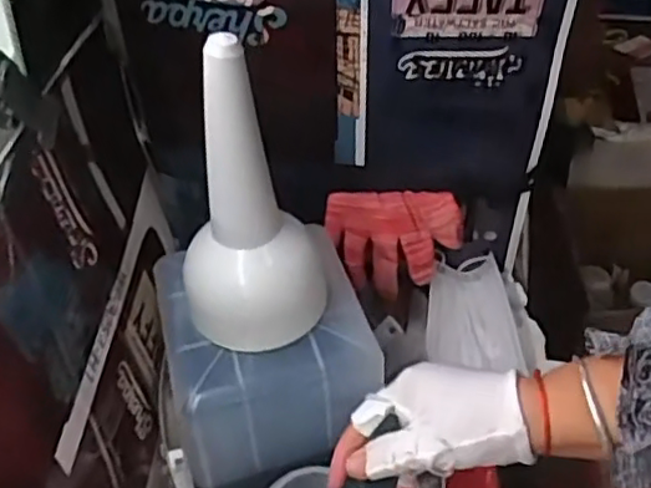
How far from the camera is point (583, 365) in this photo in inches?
16.52

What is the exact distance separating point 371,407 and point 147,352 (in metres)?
0.270

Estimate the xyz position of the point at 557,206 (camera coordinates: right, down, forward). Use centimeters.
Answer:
(44.7, -7.3, 139.0)

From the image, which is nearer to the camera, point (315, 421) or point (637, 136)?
point (315, 421)

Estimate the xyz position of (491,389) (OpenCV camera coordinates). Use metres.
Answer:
(0.095, 0.083, 0.421)

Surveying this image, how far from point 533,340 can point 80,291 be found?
39.6 cm

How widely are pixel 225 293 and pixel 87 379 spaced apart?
136mm

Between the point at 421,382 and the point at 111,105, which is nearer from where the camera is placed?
the point at 421,382

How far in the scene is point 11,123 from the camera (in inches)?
18.56

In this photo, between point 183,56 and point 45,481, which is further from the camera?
point 183,56

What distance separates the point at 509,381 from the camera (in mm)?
421

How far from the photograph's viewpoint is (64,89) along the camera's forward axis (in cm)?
52.1

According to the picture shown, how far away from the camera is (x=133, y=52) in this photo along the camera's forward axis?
57.8 centimetres

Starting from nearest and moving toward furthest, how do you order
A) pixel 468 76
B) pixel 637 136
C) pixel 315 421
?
pixel 315 421
pixel 468 76
pixel 637 136

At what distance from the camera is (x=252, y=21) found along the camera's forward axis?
0.523 m

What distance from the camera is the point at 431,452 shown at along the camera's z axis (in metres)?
0.415

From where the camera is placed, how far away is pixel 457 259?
70.4 cm

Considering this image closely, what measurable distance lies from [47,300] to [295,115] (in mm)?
225

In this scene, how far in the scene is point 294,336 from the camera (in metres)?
0.473

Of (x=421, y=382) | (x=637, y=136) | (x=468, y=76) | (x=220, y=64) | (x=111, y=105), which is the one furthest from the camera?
(x=637, y=136)

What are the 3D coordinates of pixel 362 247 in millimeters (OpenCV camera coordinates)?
(33, 2, 638)

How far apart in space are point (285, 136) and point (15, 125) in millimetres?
203

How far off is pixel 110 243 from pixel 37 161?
0.111m
